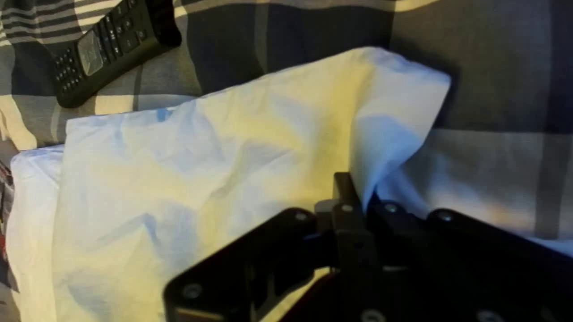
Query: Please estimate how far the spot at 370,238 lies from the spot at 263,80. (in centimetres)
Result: 13.5 centimetres
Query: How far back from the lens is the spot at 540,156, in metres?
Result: It's 0.140 metres away.
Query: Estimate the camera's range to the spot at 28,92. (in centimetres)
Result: I'd estimate 40.2 centimetres.
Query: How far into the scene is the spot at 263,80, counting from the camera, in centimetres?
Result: Maybe 20.6 centimetres.
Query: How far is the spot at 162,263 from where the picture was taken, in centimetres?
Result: Somewhere near 22.9 centimetres.
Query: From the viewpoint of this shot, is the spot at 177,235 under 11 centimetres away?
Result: no
